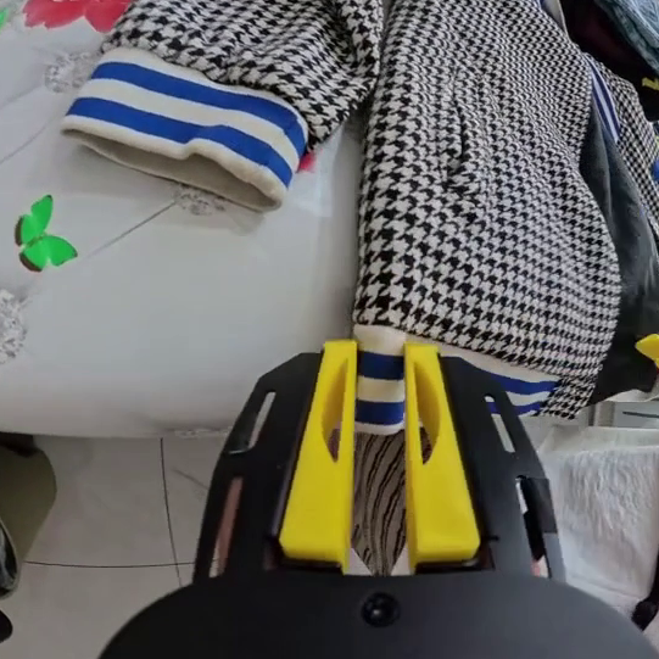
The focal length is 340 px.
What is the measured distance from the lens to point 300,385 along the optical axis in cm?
10.2

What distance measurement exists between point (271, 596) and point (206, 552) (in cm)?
2.1

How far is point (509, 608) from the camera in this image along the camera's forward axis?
39 millimetres

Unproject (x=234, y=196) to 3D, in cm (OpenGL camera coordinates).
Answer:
(-4.6, 6.2, -15.4)

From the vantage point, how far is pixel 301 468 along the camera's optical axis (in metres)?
0.077

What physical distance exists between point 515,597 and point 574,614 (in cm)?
1.2

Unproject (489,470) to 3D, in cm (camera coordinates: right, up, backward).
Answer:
(3.7, -3.3, -7.0)

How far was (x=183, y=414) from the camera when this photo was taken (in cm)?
16.3

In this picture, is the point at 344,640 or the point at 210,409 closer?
the point at 344,640

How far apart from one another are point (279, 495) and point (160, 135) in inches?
5.86

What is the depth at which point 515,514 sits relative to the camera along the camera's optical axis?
0.194 ft

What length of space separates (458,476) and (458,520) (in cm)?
1.2

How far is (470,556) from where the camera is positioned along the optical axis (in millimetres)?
56

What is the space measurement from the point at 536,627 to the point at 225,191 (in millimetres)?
181

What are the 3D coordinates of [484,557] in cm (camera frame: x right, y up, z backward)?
(2.9, -4.6, -5.4)

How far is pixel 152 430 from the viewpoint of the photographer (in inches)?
6.40

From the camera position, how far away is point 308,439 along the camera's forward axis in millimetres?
84

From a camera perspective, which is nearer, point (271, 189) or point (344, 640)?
point (344, 640)

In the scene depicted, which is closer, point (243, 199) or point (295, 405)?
point (295, 405)

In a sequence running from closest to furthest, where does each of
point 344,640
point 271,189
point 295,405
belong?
point 344,640
point 295,405
point 271,189

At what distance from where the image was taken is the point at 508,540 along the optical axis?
5.5cm

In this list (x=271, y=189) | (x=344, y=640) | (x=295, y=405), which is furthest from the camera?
(x=271, y=189)

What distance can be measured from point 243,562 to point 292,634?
0.066 feet
